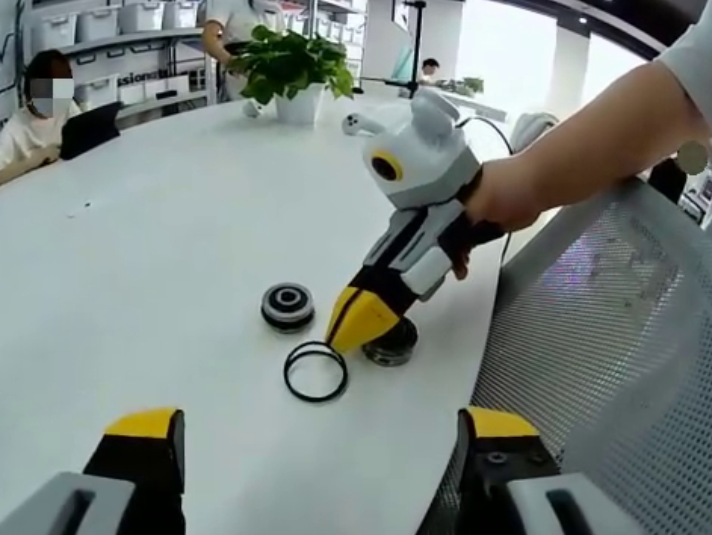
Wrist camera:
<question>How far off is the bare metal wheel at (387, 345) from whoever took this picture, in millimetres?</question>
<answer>232 mm</answer>
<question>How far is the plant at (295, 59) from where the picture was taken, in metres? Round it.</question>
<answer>0.70 m</answer>
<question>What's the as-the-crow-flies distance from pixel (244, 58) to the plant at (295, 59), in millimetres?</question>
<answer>146 mm</answer>
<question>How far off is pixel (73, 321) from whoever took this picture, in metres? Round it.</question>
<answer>0.22 m</answer>
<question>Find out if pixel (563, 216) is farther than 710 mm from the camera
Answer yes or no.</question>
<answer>no</answer>
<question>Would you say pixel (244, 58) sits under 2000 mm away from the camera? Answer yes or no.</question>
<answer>yes</answer>
